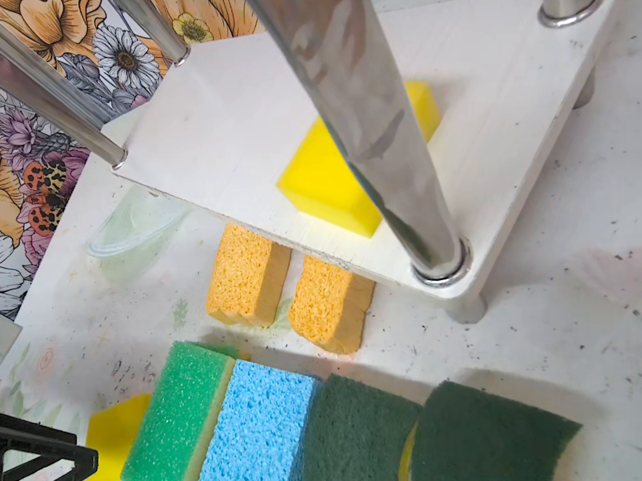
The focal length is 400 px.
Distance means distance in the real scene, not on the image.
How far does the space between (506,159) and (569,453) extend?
0.481 ft

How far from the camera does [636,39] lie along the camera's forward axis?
0.305m

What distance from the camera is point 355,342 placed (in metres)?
0.286

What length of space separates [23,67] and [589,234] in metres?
0.926

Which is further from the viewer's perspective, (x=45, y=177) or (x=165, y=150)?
(x=45, y=177)

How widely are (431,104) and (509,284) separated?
116mm

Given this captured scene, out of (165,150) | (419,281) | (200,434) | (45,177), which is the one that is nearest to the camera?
(419,281)

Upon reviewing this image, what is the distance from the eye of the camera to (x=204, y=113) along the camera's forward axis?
447 millimetres

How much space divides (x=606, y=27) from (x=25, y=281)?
89.1 cm

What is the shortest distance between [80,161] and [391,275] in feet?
2.782

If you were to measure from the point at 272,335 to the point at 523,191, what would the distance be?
0.694 ft

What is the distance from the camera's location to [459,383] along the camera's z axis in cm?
24.7

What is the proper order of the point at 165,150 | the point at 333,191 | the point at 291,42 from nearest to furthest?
the point at 291,42 < the point at 333,191 < the point at 165,150

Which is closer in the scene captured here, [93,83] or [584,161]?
[584,161]

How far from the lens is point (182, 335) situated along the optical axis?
1.298 ft

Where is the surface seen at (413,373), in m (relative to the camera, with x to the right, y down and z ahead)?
(0.060, 0.084, 0.264)

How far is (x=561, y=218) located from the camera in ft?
0.882

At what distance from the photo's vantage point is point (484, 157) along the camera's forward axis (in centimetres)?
23.8

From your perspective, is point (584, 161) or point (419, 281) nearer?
point (419, 281)

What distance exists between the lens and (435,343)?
0.267 meters

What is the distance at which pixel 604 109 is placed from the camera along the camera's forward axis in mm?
291

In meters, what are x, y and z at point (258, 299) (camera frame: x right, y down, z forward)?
(-0.053, 0.048, 0.323)

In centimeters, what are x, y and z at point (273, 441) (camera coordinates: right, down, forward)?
(-3.3, 12.8, 25.4)
